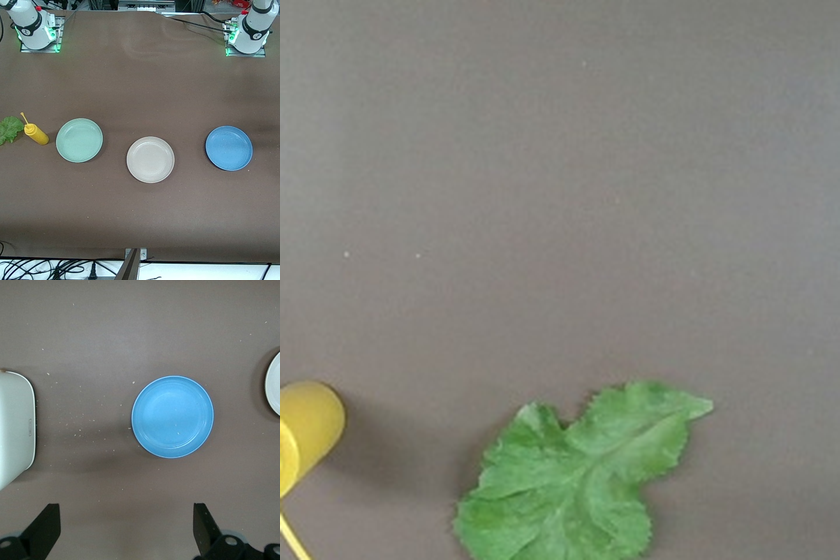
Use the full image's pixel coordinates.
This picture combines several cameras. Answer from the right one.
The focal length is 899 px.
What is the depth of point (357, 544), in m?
0.57
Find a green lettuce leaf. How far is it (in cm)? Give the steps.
Location: (574, 496)
Opposite edges: (494, 442), (648, 512)
Span in the image = √((648 − 494)² + (512 − 442)²) = 169 px
Real span ≈ 10.1 cm
Distance from the camera = focal length × real span ÷ span in the image = 899 × 10.1 ÷ 169 = 53.7 cm
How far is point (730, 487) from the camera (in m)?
0.55
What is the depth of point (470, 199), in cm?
53.5
